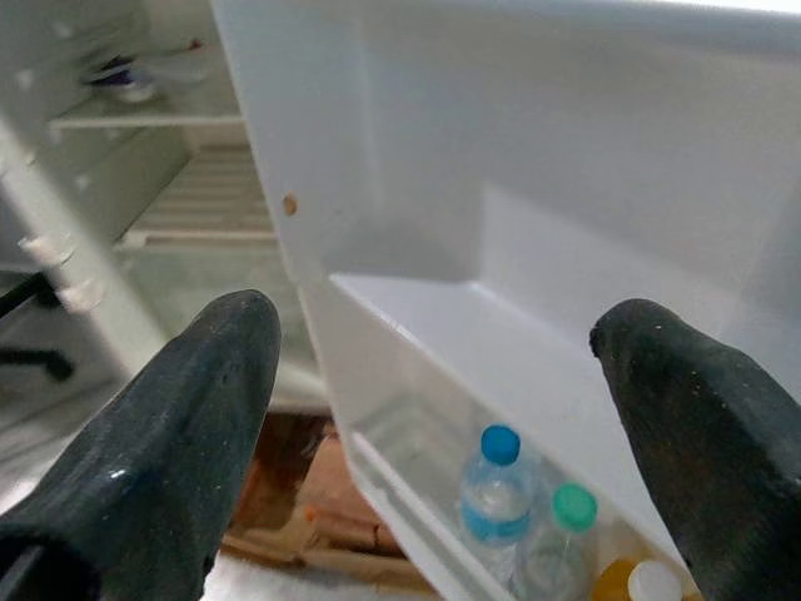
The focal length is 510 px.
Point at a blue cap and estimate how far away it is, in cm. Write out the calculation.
Location: (498, 438)
Edge pixels: (481, 445), (520, 445)
Size in pixels = 520 - 481 = 39 px
Real size ~ 3.0 cm
Distance from the camera = focal length * real size / size in pixels = 510 * 3.0 / 39 = 39.2 cm
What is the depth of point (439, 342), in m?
0.32
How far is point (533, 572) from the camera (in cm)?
41.7
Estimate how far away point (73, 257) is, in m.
0.65
